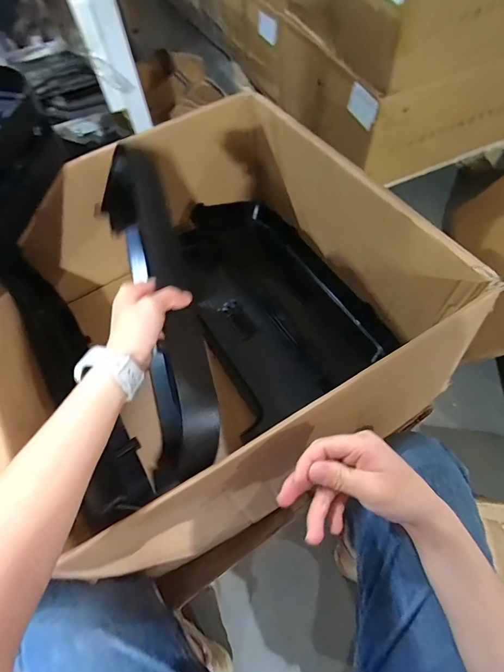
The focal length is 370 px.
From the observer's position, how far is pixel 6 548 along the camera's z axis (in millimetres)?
231

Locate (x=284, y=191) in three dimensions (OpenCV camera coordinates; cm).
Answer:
(6.7, -30.0, 76.3)

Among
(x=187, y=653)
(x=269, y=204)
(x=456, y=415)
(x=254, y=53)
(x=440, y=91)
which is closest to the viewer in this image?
(x=187, y=653)

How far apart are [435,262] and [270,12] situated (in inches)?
45.24

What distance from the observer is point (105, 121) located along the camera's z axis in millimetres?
1536

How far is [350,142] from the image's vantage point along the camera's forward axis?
103.9 centimetres

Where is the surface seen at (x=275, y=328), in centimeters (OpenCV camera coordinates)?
(4.6, -1.5, 73.2)

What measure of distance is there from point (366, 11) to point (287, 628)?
4.366 feet

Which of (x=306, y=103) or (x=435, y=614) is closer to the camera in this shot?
(x=435, y=614)

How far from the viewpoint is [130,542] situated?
376mm

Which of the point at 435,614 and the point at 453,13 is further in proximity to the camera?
the point at 453,13

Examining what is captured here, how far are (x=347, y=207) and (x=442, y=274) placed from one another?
7.58 inches

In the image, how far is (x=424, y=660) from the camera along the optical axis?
339 mm

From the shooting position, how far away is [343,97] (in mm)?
965

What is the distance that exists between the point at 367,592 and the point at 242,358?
0.403 m

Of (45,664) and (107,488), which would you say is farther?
(107,488)

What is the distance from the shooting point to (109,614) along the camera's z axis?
380mm

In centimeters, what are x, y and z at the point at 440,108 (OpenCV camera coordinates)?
(54.8, -66.3, 106.8)

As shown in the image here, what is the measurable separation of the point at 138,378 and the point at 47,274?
492mm

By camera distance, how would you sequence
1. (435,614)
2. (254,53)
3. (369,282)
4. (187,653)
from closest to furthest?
(435,614)
(187,653)
(369,282)
(254,53)

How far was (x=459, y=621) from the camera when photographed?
1.043 feet

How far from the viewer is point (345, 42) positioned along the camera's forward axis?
3.121ft

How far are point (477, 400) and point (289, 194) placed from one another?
676 mm
